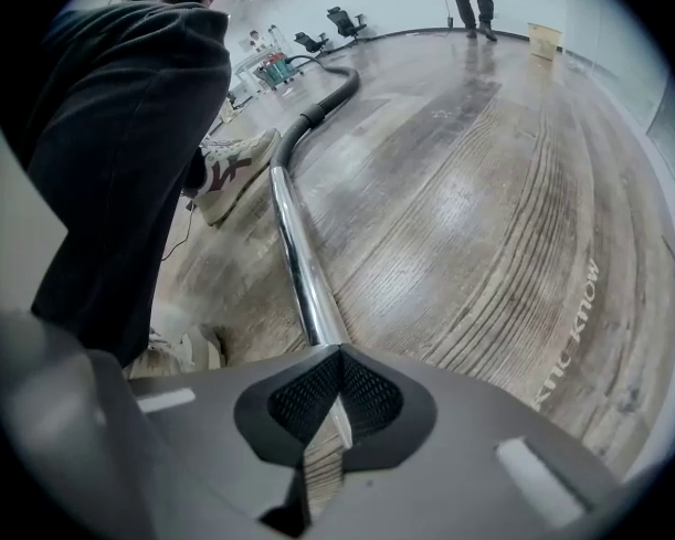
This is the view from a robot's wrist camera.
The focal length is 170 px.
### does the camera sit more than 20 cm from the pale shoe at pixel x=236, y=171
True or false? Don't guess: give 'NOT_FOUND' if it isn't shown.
True.

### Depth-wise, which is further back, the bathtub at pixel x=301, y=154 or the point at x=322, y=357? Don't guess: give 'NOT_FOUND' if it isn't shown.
NOT_FOUND

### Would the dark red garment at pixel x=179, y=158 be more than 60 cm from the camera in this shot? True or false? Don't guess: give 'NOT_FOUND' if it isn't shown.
NOT_FOUND

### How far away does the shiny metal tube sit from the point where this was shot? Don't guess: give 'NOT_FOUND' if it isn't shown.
Roughly 18 cm.

